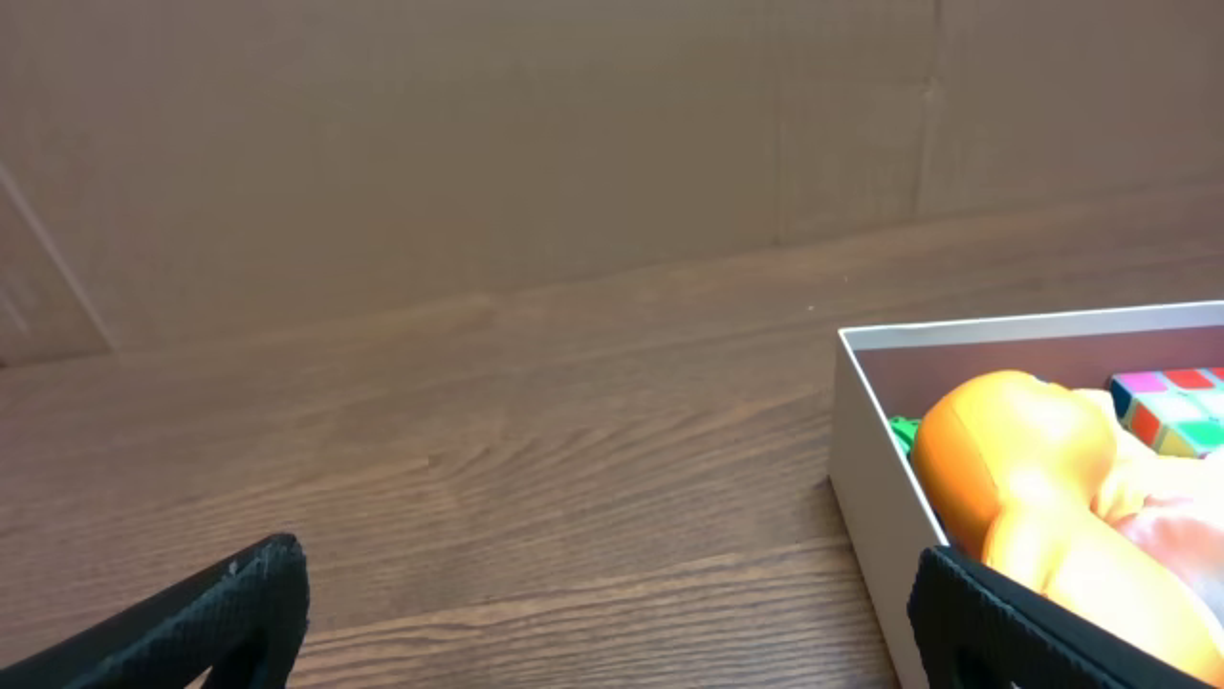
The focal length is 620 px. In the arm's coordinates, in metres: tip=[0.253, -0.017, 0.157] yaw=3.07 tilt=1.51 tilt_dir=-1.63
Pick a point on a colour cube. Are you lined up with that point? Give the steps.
Colour cube: pixel (1167, 400)
Going straight down, the gripper lands: below the image
Error right in the image ≈ 0.237 m
Error up in the image ≈ 0.162 m
Image right, in the arm's axes = (cos(yaw), sin(yaw)) = (cos(3.07), sin(3.07)) = (-0.997, 0.072)
Image up, in the arm's axes = (-sin(yaw), cos(yaw)) = (-0.072, -0.997)
Move = error right × image right + error up × image up = 0.237 × (-0.997, 0.072) + 0.162 × (-0.072, -0.997) = (-0.248, -0.144) m
Goal = tip + move = (0.253, -0.017) + (-0.248, -0.144) = (0.005, -0.161) m
Distance to move = √((-0.248)² + (-0.144)²) = 0.287 m
Lined up (within 0.02 m)? 0.287 ≥ 0.02, so no
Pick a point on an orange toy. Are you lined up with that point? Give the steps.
Orange toy: pixel (1026, 462)
Going straight down, the gripper lands: below the image
Error right in the image ≈ 0.139 m
Error up in the image ≈ 0.106 m
Image right, in the arm's axes = (cos(yaw), sin(yaw)) = (cos(3.07), sin(3.07)) = (-0.997, 0.072)
Image up, in the arm's axes = (-sin(yaw), cos(yaw)) = (-0.072, -0.997)
Move = error right × image right + error up × image up = 0.139 × (-0.997, 0.072) + 0.106 × (-0.072, -0.997) = (-0.146, -0.096) m
Goal = tip + move = (0.253, -0.017) + (-0.146, -0.096) = (0.107, -0.113) m
Distance to move = √((-0.146)² + (-0.096)²) = 0.175 m
Lined up (within 0.02 m)? 0.175 ≥ 0.02, so no
